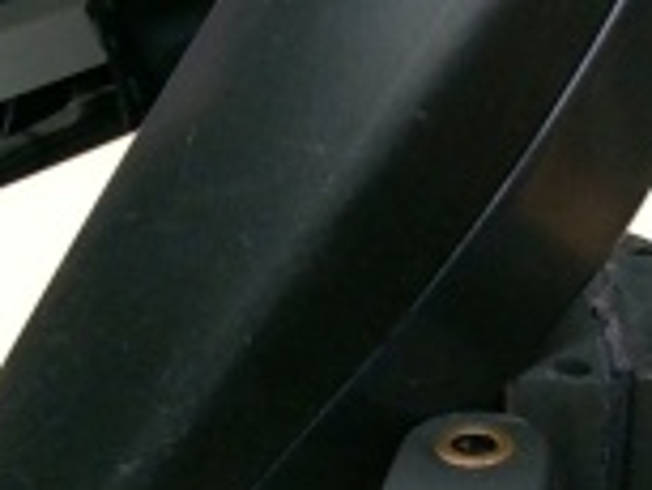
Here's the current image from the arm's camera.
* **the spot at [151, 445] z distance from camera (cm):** 8.0
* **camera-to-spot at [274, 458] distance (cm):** 8.0
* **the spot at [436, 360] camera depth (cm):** 8.0
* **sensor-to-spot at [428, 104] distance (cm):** 7.6
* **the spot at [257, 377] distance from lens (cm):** 7.9
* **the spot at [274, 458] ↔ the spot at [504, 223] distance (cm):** 2.8
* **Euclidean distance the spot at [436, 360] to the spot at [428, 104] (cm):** 2.2
